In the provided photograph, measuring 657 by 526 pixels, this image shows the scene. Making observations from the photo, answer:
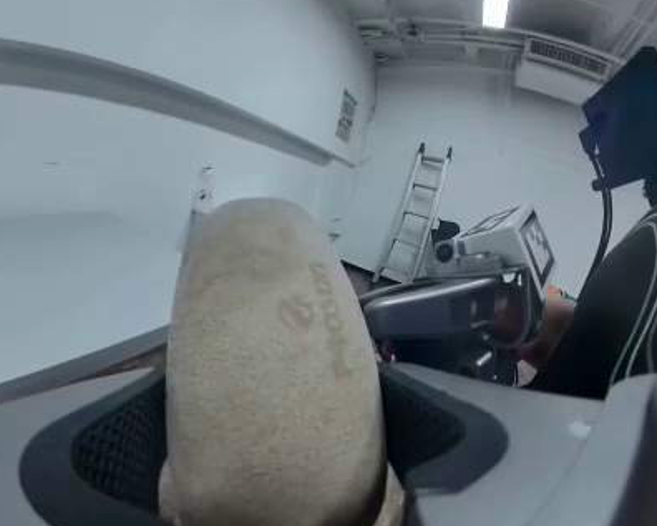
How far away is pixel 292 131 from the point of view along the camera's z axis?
6.127ft

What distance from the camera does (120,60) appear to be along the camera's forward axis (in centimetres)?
63.4

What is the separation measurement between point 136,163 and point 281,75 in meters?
1.210

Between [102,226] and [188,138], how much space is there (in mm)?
781

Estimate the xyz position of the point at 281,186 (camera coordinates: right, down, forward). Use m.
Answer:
(-0.419, -0.699, 2.184)

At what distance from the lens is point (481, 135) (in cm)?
269.6

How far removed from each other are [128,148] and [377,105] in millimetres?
3150

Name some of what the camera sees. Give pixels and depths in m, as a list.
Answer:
- insole [274, 379]: 0.066 m

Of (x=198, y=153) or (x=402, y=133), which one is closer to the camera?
(x=198, y=153)

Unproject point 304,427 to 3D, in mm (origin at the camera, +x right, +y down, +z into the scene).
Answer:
(-5, 47, 65)

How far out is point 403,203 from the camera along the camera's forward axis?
3.049m

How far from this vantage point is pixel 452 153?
285.7 centimetres

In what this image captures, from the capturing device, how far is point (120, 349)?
31.8cm

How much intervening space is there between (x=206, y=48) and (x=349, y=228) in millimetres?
2695

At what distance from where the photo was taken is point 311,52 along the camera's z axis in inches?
67.69

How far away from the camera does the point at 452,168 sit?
2878mm

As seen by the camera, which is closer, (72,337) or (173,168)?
(72,337)
